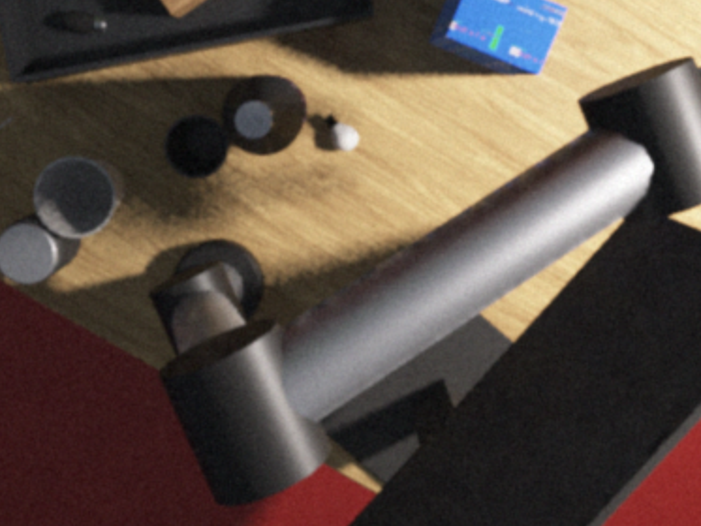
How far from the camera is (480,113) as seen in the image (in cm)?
114.2

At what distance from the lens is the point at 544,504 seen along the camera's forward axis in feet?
2.422

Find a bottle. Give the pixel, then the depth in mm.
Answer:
(262, 115), 840 mm

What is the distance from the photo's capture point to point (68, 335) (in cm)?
187.9

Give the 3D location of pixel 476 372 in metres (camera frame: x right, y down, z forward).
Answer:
(0.142, 0.124, 1.184)

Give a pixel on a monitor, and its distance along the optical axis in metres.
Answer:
(530, 438), 0.836 metres

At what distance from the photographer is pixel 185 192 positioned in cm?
115.1

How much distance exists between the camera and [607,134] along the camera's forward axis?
2.102 ft

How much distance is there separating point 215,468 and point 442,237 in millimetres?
190

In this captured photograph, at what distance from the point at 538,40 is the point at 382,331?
1.496 feet

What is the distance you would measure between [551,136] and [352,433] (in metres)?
0.403

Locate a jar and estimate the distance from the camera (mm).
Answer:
[32, 250], 1054 mm

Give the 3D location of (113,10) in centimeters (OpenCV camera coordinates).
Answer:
(-25.8, -27.5, 111.0)

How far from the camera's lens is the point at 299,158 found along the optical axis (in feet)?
3.762

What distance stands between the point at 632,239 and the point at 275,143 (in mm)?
339

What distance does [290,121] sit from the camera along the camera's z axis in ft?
3.051

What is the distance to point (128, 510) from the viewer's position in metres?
1.940
